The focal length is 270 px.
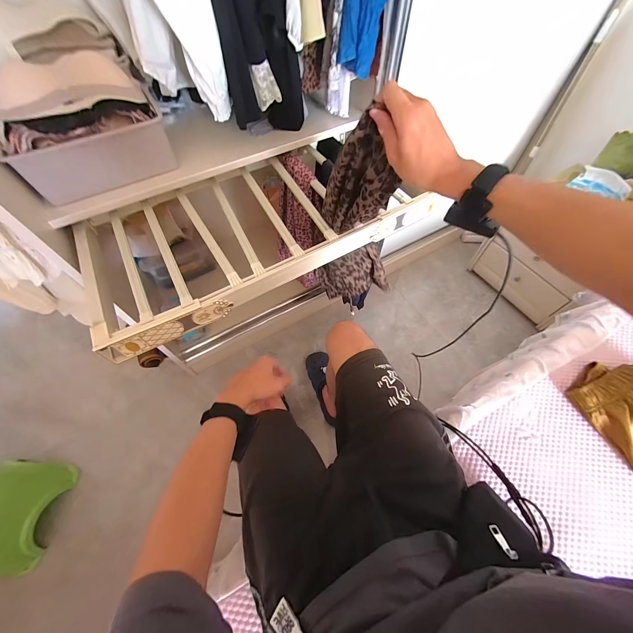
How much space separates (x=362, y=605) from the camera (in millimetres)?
348

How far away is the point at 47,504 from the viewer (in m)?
0.909

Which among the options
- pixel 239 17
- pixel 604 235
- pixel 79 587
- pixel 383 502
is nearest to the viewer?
pixel 604 235

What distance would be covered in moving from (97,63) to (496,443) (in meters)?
1.136

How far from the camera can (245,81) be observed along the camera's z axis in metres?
0.590

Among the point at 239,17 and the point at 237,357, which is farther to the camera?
the point at 237,357

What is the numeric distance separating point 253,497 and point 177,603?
0.266m

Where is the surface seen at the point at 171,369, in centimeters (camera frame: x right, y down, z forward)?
(-64.5, 23.4, 121.8)

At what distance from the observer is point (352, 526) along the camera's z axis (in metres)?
0.423

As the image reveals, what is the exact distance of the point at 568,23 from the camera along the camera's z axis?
0.859 metres

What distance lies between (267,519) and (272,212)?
0.619 meters

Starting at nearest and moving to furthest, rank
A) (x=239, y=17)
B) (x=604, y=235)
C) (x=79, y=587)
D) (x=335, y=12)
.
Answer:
(x=604, y=235) < (x=239, y=17) < (x=335, y=12) < (x=79, y=587)

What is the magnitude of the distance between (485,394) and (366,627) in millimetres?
493

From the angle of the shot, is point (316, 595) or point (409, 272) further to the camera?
point (409, 272)

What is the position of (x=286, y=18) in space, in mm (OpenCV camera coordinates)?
(-61, -594, 546)

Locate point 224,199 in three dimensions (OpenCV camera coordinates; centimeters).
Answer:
(-23.4, -29.7, 69.3)

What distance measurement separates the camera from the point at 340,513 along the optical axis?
1.432 feet

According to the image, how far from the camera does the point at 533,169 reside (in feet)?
4.117

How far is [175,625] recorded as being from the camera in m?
0.205

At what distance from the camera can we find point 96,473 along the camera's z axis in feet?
3.405

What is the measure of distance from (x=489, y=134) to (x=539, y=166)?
0.285m

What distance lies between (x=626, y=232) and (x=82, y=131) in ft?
2.794

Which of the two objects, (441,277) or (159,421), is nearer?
(159,421)
